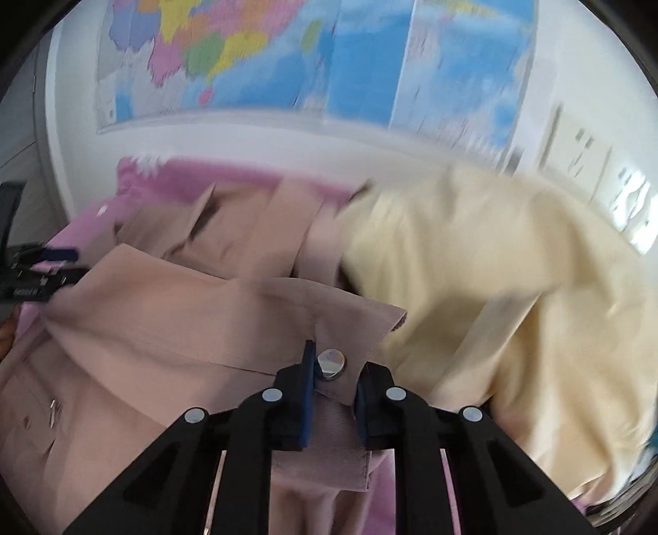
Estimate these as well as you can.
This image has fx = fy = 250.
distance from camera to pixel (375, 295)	19 centimeters
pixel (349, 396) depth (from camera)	10 centimeters
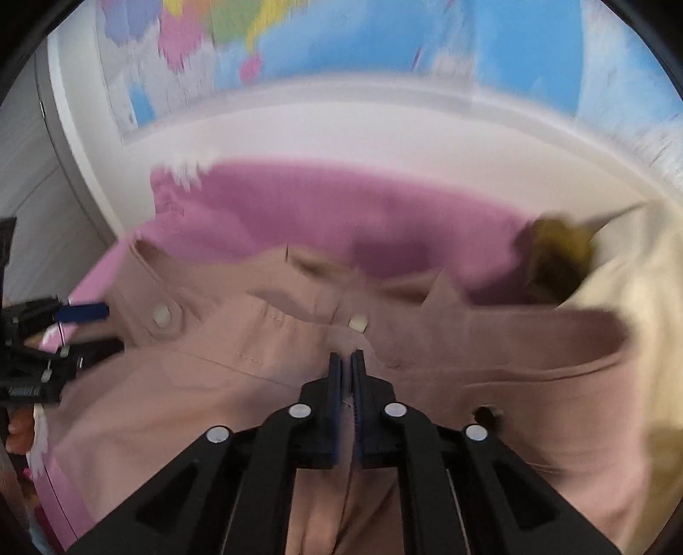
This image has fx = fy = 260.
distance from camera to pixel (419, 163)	18 centimeters
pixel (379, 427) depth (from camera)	7 centimeters
